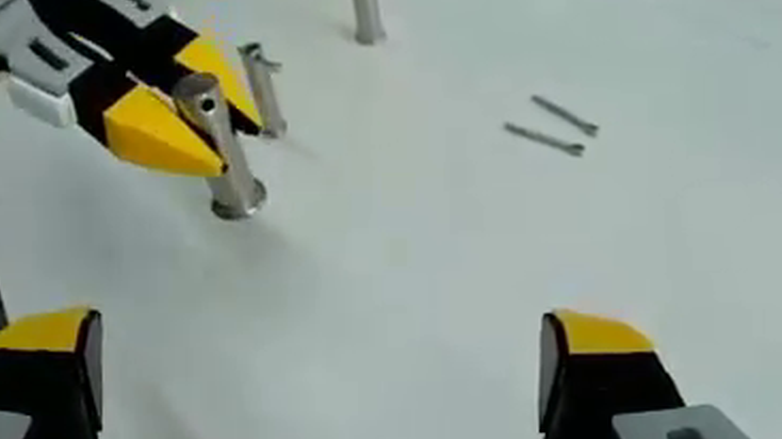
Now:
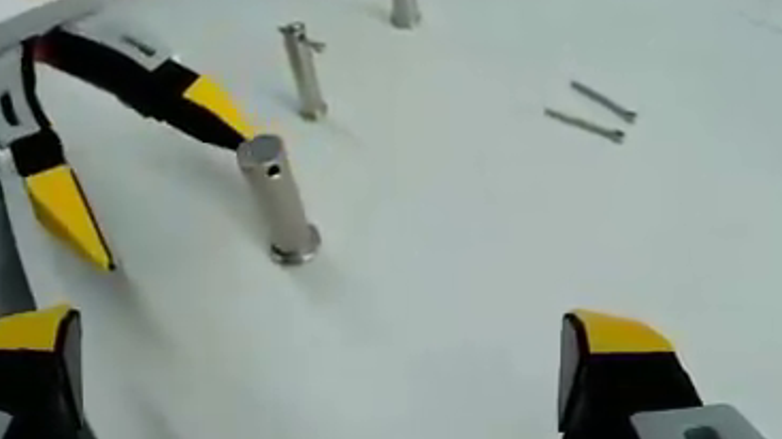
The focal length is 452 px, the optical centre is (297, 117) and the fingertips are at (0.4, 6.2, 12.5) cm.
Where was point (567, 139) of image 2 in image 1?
[530, 152]
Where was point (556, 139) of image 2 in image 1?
[519, 153]
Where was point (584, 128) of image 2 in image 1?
[544, 142]
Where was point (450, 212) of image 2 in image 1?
[410, 226]
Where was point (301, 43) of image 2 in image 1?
[258, 63]
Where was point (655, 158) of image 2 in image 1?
[620, 168]
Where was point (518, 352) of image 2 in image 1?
[488, 358]
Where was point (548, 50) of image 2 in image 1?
[515, 64]
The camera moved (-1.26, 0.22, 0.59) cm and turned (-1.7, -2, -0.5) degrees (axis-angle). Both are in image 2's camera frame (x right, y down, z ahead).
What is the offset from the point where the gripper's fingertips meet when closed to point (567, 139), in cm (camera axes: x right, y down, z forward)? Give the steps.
Same point in image 1: (530, 152)
Lens distortion: too large to triangulate
Depth by eye ≈ 22.3 cm
Right of the camera ≈ 15.3 cm
Down from the camera ≈ 1.3 cm
Offset = (right, down, depth) − fingertips = (15.3, 1.3, 22.3) − (0.4, 6.2, 12.5) = (14.9, -4.9, 9.8) cm
Between the fingers? no
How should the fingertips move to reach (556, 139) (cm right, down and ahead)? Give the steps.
Same point in image 1: (519, 153)
Lens distortion: too large to triangulate
Depth by eye ≈ 22.5 cm
Right of the camera ≈ 14.6 cm
Down from the camera ≈ 1.3 cm
Offset = (right, down, depth) − fingertips = (14.6, 1.3, 22.5) − (0.4, 6.2, 12.5) = (14.2, -4.9, 10.0) cm
Between the fingers? no
